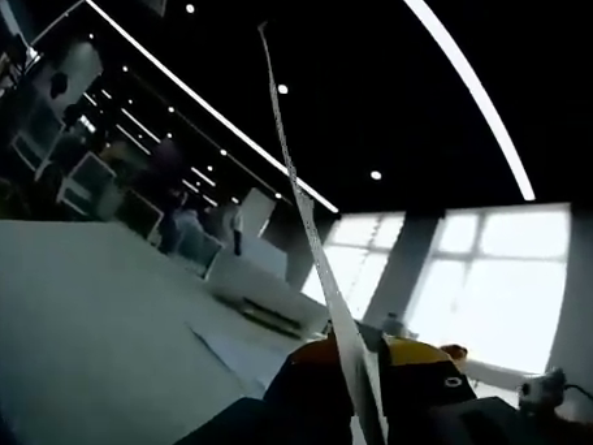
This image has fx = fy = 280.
The spot at (x=503, y=303) or the spot at (x=414, y=324): which one is farther away from the camera? Reply in plain English.
Answer: The spot at (x=414, y=324) lies farther out.
What's the depth to the spot at (x=407, y=323)? Reply in plain English.
Answer: It's roughly 2.78 m from the lens.
Let me know the depth of the spot at (x=308, y=306). Reply in plain English.
Answer: It's 0.94 m away.
What distance is the spot at (x=377, y=320) from the camera at? Reply in plain English.
Answer: It's 3.15 m away.
Is the spot at (x=480, y=211) less than 1.8 m from the camera?
Answer: no
Less than 0.73 m between the lens and the spot at (x=549, y=273)?
Answer: no
What is the Euclidean distance between the spot at (x=414, y=324) and the spot at (x=549, y=273)? Reply in plain English.
Answer: Around 1.56 m.
